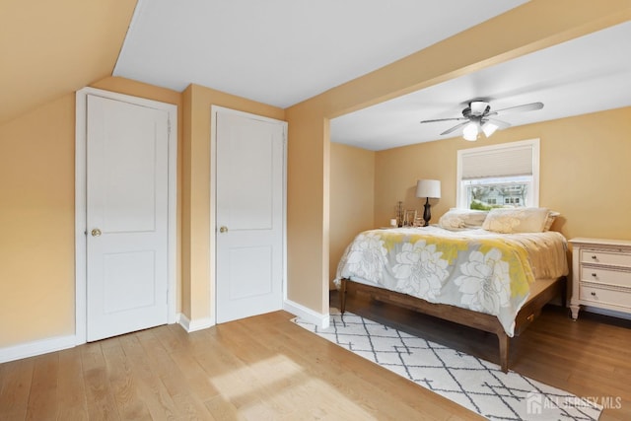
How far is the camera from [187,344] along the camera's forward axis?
8.27 feet

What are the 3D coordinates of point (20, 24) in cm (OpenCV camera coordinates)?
(-117, -74, 118)

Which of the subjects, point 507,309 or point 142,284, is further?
point 142,284

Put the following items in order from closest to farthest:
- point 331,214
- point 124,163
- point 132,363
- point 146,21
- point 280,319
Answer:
point 146,21 < point 132,363 < point 124,163 < point 280,319 < point 331,214

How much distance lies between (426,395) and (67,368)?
2.49 meters

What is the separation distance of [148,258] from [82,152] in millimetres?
1054

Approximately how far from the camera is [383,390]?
6.29ft

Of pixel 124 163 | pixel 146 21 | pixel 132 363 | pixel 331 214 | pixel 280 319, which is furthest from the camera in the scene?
pixel 331 214

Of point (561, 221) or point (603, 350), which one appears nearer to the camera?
point (603, 350)

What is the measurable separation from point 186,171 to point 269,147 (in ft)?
2.99

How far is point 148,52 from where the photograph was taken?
222cm

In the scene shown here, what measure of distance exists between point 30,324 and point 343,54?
10.4 ft

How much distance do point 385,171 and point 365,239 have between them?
2.51 metres

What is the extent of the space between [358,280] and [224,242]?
1477mm

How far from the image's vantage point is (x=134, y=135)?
2.69 metres

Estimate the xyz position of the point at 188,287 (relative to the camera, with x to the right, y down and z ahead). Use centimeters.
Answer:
(-121, 74, 284)

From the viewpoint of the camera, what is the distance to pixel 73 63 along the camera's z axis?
1877 millimetres

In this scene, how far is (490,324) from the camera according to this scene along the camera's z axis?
2201mm

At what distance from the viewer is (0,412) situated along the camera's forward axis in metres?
1.66

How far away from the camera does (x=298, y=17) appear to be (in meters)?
1.79

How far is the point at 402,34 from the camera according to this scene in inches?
76.2

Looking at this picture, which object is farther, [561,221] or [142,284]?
[561,221]

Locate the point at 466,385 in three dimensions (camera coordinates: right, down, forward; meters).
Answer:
(1.01, 1.17, 1.98)
